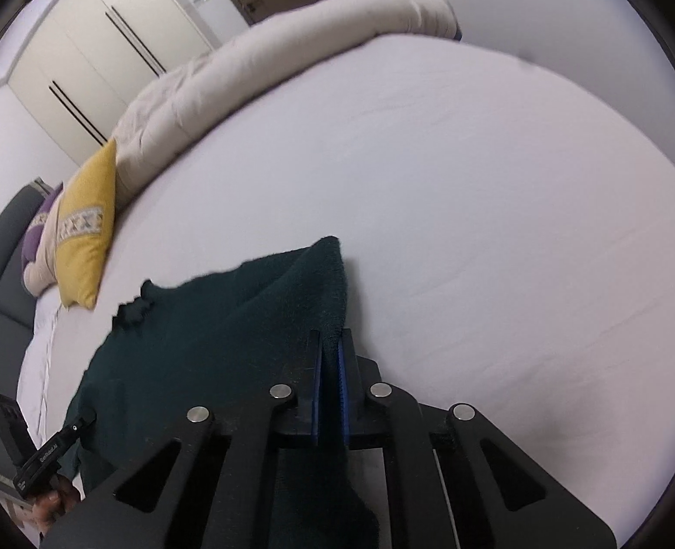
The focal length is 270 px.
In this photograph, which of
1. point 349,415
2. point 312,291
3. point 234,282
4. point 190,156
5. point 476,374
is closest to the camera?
point 349,415

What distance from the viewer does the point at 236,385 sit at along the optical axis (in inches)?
6.22

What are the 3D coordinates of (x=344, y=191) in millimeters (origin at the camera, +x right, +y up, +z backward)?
(6, 70, -222)

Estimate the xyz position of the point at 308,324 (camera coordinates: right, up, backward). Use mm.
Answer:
(-17, -29, -155)

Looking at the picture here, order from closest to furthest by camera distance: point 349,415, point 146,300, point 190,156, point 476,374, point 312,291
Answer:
point 349,415 → point 476,374 → point 312,291 → point 146,300 → point 190,156

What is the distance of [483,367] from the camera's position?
0.117 meters

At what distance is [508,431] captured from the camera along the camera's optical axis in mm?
96

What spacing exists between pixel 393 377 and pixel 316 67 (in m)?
0.557

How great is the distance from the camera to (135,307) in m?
0.271

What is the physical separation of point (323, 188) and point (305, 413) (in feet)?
0.658

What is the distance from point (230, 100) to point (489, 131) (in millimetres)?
510

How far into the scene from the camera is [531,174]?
15.8 cm

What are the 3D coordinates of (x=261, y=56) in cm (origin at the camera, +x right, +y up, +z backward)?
(-14.9, 43.7, -39.5)

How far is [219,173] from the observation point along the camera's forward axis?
0.350m

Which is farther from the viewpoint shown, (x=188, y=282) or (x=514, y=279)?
(x=188, y=282)

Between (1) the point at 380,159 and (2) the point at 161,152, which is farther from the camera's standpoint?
(2) the point at 161,152

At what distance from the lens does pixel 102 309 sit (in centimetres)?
34.3

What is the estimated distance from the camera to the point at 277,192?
262mm

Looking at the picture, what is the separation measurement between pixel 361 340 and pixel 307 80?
46.4 centimetres

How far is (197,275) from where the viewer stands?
24.5 cm

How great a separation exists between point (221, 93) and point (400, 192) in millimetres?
487

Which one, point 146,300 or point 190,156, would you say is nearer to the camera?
point 146,300

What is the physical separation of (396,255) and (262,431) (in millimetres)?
134
